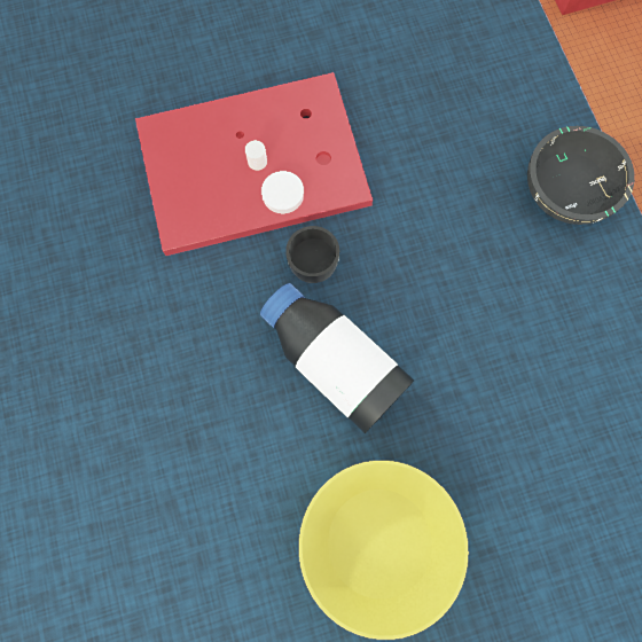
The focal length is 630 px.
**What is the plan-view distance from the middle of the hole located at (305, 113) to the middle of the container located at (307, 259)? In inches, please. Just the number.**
5

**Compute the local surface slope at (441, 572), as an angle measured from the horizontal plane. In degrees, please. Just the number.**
57

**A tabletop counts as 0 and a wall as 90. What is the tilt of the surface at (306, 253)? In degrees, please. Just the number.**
0

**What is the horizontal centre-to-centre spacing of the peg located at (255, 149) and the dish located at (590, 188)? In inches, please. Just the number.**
9

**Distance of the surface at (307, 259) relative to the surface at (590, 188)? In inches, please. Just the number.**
9

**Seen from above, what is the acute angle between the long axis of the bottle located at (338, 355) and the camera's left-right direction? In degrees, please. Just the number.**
44

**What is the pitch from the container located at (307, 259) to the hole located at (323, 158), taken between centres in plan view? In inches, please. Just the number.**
3

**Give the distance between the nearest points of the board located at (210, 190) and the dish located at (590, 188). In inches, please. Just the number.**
4

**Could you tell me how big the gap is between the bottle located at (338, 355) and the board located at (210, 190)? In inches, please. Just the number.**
2

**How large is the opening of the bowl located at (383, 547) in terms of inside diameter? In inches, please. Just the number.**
4

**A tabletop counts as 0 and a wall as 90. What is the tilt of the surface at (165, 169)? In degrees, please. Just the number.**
0

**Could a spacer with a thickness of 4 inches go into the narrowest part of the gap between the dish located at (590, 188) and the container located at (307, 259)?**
yes

